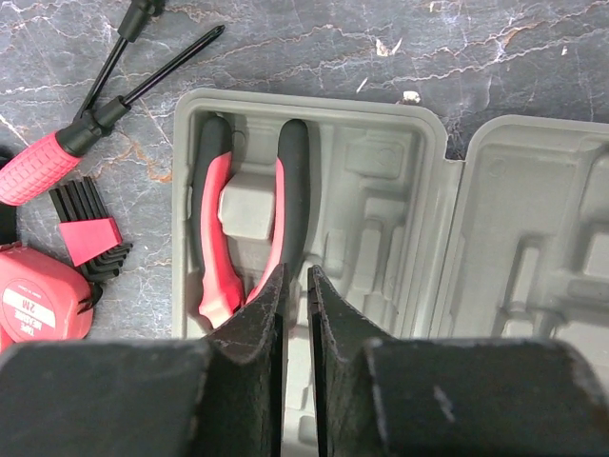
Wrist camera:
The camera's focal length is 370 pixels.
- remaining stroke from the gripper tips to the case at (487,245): 0.021 m.
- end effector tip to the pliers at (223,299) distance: 0.058 m.
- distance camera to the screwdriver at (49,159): 0.199 m.
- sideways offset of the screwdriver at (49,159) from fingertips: 0.133 m to the left.
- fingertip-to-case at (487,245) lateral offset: 0.087 m to the right.
